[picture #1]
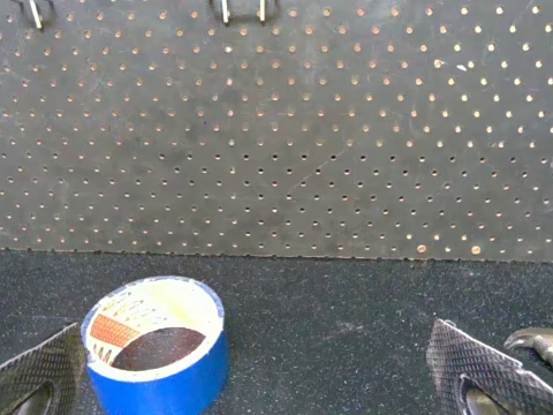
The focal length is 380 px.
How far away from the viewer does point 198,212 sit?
~36.5 centimetres
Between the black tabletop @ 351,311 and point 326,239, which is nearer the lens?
the black tabletop @ 351,311
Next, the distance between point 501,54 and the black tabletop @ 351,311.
~23.6 centimetres
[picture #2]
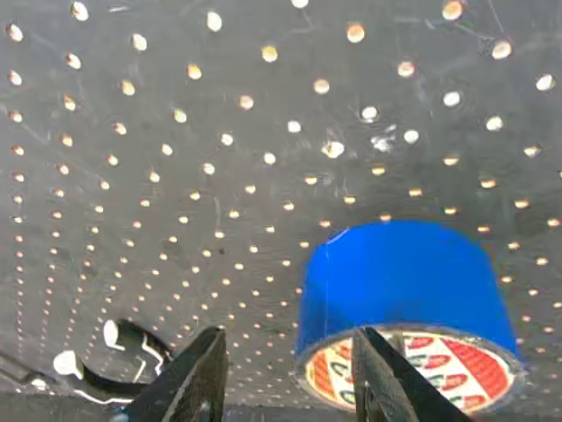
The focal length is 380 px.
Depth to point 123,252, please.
~20.2 centimetres
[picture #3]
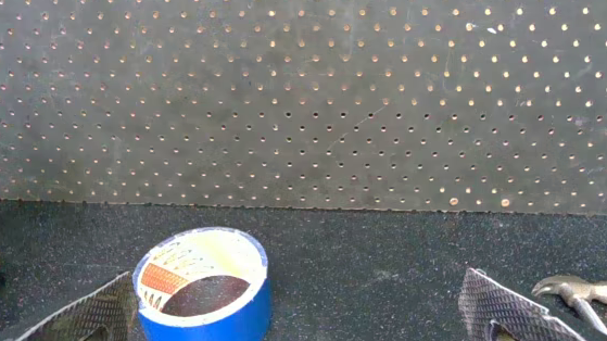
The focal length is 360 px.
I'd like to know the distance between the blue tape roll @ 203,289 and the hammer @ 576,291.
~28.8 centimetres
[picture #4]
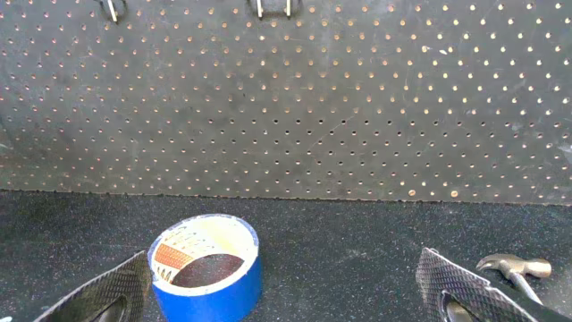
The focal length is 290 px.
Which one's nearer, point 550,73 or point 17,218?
point 550,73
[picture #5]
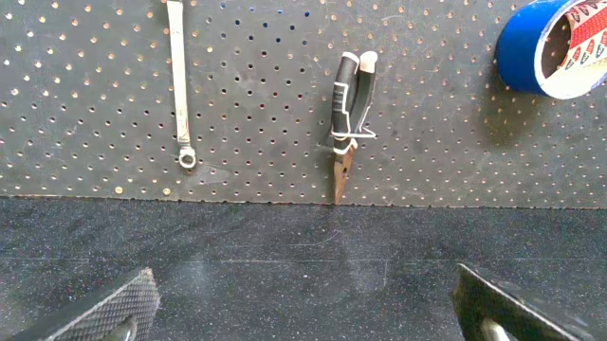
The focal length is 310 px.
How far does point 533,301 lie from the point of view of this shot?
~6.7 centimetres
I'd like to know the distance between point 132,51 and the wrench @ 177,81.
~4.7 centimetres
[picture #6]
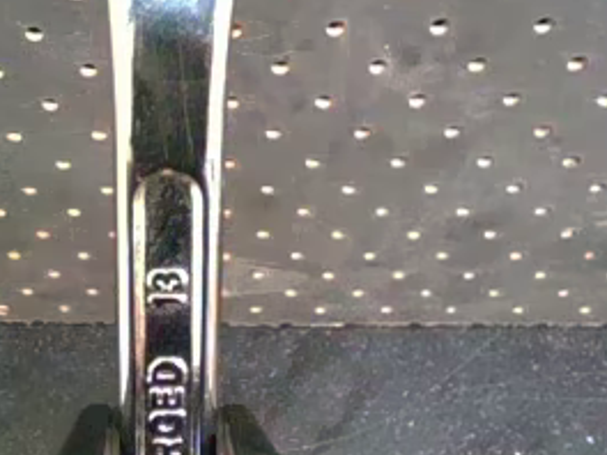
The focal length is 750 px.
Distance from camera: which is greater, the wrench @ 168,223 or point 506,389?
point 506,389
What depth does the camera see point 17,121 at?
~20.6 centimetres
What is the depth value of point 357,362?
~31.4 centimetres
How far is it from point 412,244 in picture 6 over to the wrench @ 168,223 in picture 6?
~20.3 centimetres
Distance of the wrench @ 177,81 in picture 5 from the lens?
~29.7 centimetres
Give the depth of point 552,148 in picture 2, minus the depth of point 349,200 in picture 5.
-25.7 centimetres
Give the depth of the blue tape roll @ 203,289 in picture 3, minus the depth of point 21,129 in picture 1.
-4.5 centimetres
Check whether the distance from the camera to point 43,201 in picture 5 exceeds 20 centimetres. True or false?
true
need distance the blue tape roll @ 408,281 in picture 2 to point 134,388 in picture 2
~24.9 centimetres
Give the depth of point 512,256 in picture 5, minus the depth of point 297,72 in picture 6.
13.2 centimetres
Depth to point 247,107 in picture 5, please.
~31.8 centimetres
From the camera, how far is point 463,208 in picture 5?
~40.4 centimetres
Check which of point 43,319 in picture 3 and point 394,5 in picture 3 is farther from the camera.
point 394,5 in picture 3
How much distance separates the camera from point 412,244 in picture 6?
~27.6 centimetres
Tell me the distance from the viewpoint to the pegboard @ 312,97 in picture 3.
~33.0 centimetres
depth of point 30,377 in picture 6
~29.2 centimetres
